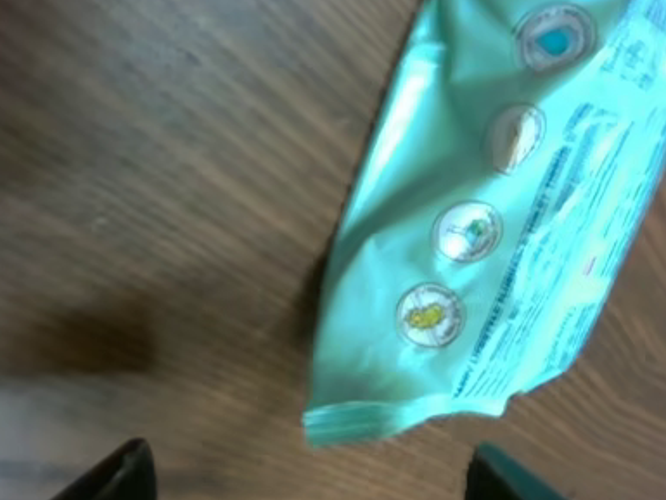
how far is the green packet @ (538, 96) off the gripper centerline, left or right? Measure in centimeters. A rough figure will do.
Roughly 4 cm right for the green packet @ (538, 96).
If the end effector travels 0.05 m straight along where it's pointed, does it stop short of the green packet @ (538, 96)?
No
